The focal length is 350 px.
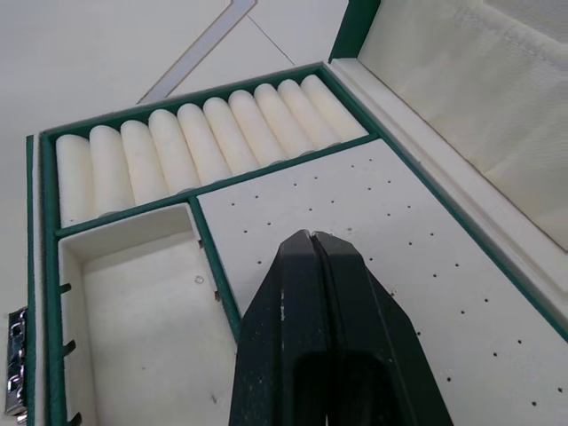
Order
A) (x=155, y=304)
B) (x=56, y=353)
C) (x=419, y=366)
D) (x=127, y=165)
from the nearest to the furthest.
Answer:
(x=419, y=366) < (x=56, y=353) < (x=155, y=304) < (x=127, y=165)

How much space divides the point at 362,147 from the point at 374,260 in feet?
0.194

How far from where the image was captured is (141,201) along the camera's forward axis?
0.144 metres

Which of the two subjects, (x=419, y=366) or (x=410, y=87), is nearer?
(x=419, y=366)

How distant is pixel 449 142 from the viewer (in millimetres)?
154

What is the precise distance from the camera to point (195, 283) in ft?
0.437

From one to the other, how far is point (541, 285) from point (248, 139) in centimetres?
13.3

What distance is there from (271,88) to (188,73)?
14.4cm

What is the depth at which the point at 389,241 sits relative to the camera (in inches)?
5.11

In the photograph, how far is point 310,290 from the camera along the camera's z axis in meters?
0.067

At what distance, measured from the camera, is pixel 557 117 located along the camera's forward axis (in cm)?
11.8

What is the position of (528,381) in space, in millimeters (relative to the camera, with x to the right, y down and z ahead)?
(73, 50, 100)

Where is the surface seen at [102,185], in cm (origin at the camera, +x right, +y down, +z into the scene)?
(-7.8, -1.2, 15.0)

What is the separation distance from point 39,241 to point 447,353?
0.145 meters

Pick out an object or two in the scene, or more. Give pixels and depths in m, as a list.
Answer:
- dotted cream panel (390,231): 0.133 m

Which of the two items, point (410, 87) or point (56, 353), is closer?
point (56, 353)

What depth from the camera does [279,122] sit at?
17.6 centimetres

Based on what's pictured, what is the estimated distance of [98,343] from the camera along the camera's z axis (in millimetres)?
119
